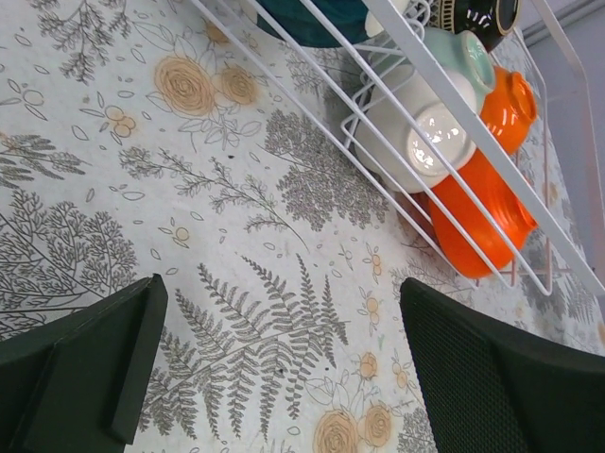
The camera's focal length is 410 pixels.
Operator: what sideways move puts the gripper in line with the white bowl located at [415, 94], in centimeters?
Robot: From here, 9.0cm right.
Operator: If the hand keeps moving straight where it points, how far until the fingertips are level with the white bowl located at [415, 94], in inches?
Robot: 6.5in along the approach axis.
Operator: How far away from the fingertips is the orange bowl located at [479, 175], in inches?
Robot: Close to 9.7in.
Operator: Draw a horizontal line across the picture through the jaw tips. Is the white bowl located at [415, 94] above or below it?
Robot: The white bowl located at [415, 94] appears above the jaw tips in the picture.
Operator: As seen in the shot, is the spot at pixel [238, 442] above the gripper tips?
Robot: No.
